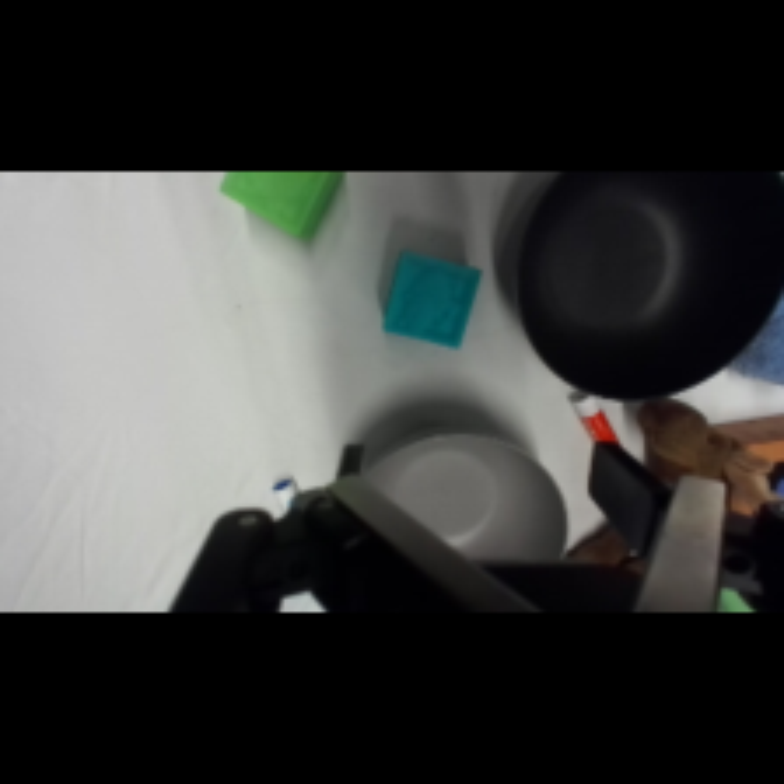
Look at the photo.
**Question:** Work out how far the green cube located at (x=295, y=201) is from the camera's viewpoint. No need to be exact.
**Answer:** approximately 0.27 m

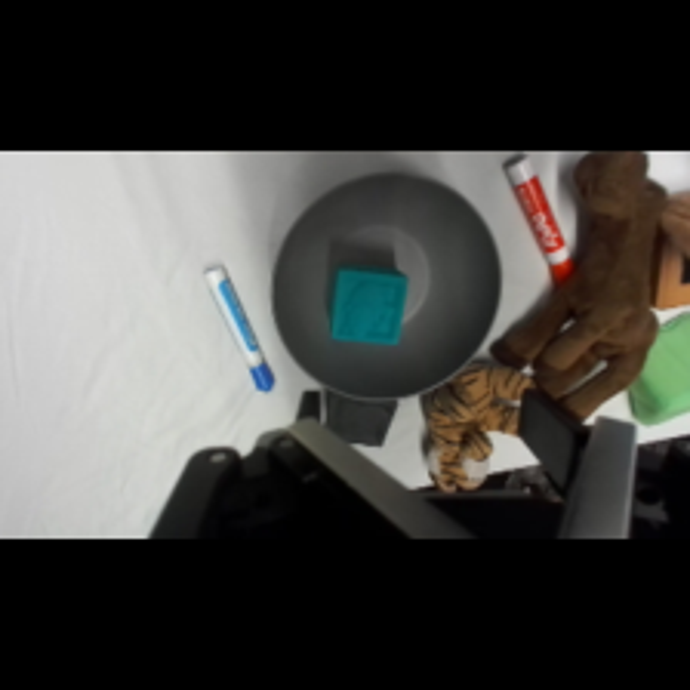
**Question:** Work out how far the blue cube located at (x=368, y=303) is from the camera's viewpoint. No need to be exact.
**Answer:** approximately 0.30 m

